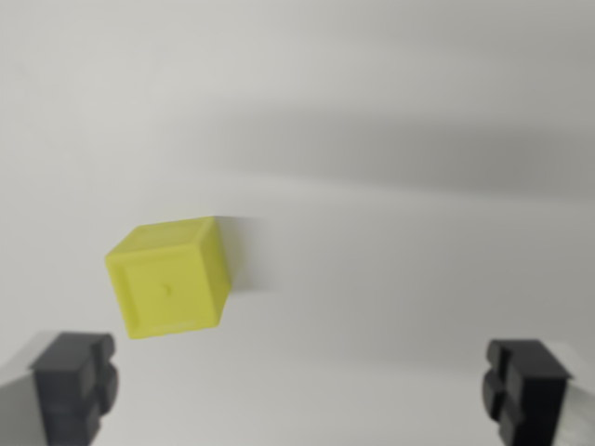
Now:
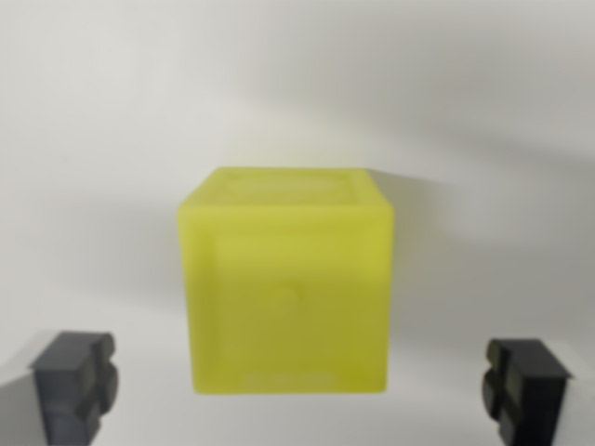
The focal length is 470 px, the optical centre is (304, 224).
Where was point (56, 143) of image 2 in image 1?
[50, 227]
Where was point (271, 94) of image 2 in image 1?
[154, 186]
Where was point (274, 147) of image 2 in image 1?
[162, 212]
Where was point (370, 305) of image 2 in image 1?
[200, 288]
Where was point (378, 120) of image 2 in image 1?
[212, 191]
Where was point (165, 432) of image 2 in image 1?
[136, 374]
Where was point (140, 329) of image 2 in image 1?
[111, 318]
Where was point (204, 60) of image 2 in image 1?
[116, 176]
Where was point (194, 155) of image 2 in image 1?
[121, 223]
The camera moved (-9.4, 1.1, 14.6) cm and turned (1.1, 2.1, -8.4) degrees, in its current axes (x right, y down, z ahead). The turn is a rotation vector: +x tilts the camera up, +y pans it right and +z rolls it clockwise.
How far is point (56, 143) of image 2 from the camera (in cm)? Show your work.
In image 1: (50, 227)
Lens distortion: small
With the camera's turn undone = (50, 227) rotated by (-1.1, -2.1, 8.4) degrees = (29, 197)
Shift in y = 197 - 143 = 54 px
Pixels from centre = 197 - 224 = -27 px
Depth = (focal length * move down - pixels from centre * move ahead) / shift = (470 * 1.1 - (-27) * 14.6) / 54 = (517 - (-394.2)) / 54 = 911.2 / 54 = 16.9 cm
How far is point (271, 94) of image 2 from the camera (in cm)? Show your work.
In image 1: (154, 186)
Lens distortion: small
With the camera's turn undone = (154, 186) rotated by (-1.1, -2.1, 8.4) degrees = (142, 172)
Shift in x = 142 - 271 = -129 px
Pixels from centre = 142 - 304 = -162 px
Depth = (focal length * move right - pixels from centre * move ahead) / shift = (470 * (-9.4) - (-162) * 14.6) / (-129) = (-4418 - (-2365.2)) / (-129) = -2052.8 / (-129) = 15.9 cm
